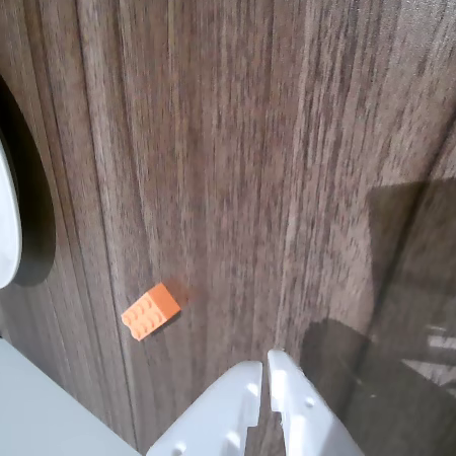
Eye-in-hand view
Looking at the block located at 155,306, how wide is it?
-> 17 mm
